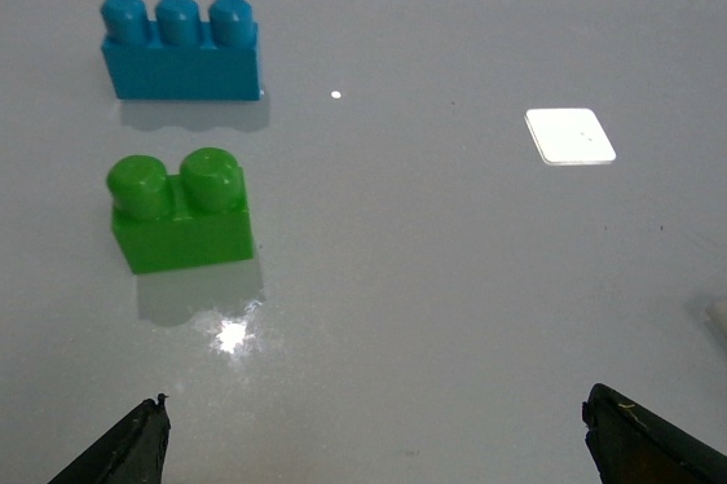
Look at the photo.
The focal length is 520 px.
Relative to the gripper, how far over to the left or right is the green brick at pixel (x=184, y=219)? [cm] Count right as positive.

-6.9

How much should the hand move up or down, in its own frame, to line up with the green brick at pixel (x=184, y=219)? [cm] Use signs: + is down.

2.5

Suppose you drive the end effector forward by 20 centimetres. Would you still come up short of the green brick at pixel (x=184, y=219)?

no

